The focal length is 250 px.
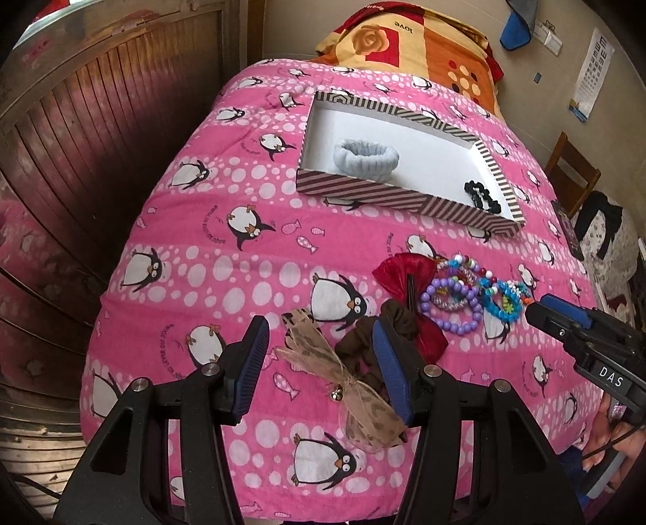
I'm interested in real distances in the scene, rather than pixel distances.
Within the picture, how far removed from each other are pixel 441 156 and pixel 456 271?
24.6cm

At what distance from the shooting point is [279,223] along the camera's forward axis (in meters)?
0.252

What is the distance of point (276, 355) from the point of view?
0.627ft

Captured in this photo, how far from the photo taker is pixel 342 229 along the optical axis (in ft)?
0.849

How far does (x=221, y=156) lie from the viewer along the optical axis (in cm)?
28.4

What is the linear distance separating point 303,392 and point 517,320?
272 mm

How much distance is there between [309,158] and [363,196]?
92 millimetres

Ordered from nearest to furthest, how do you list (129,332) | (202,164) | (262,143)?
(129,332), (202,164), (262,143)

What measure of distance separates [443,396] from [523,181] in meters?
0.592

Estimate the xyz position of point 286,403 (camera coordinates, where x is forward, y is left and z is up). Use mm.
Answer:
(172, 26, -108)

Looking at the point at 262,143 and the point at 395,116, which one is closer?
the point at 262,143

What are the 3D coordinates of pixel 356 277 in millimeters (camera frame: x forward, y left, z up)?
(233, -35, -12)

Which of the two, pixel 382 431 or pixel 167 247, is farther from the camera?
pixel 167 247

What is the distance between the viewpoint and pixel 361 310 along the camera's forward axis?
0.722 ft

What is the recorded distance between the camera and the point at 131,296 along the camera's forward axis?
0.186 metres

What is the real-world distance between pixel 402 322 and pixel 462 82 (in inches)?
28.43

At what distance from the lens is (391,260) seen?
0.744 ft

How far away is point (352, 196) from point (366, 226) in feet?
0.124

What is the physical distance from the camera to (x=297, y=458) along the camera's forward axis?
5.95 inches

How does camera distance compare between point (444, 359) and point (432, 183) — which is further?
point (432, 183)

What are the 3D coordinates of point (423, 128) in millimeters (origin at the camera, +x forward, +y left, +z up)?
(387, -195, 255)

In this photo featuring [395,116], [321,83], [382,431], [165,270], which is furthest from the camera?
[321,83]

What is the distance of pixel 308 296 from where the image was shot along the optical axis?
0.219 m
